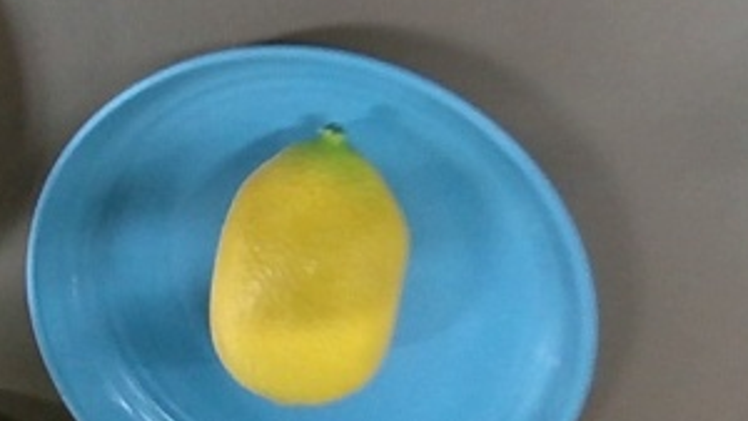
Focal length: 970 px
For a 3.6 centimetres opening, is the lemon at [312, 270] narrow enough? No
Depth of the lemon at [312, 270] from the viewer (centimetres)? Approximately 28.4 centimetres
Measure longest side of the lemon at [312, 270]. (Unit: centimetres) Approximately 8.8 centimetres
